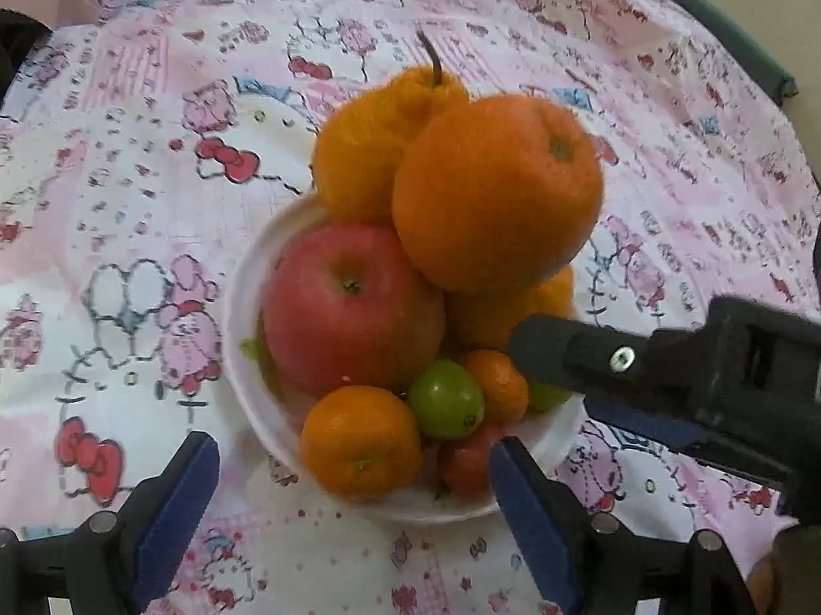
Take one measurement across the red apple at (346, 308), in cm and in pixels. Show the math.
True size ≈ 7.7 cm
Endpoints: (262, 314), (443, 303)
Apparent size = √((443 − 262)² + (314 − 303)²) = 181 px
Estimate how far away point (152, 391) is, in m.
0.183
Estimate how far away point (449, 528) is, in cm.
17.8
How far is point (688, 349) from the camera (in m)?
0.060
